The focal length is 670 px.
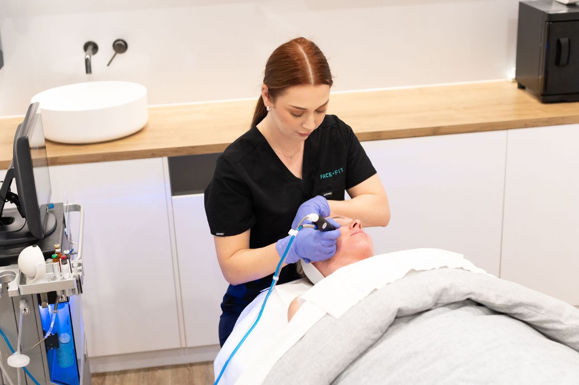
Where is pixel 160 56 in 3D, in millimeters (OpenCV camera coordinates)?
(-536, -565, 2773)

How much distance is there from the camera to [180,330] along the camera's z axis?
8.64 feet

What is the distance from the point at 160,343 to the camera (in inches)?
104

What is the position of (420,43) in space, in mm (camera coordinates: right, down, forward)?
(571, -651, 2912)

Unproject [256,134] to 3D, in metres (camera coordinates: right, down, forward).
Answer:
(-0.09, -0.15, 1.77)

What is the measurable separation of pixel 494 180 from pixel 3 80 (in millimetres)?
2005

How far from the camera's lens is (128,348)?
2629 mm

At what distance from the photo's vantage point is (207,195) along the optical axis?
5.65 feet

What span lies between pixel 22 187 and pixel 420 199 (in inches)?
61.4

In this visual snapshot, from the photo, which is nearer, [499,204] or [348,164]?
[348,164]

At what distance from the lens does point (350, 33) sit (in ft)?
9.36

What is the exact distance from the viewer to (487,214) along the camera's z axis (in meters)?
2.63

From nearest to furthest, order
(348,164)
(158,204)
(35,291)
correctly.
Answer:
(35,291) → (348,164) → (158,204)

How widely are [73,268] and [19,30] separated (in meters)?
1.52

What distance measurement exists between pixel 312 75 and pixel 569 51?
4.88ft

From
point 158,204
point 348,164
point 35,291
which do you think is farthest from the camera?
point 158,204

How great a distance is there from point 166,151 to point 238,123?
0.35 metres

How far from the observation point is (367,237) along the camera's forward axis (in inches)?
67.4

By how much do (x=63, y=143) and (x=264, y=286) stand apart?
1.08m

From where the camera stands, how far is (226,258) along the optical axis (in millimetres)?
1695

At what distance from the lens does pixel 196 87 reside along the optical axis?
284 centimetres

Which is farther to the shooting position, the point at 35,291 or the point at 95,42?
the point at 95,42

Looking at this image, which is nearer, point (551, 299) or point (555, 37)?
point (551, 299)
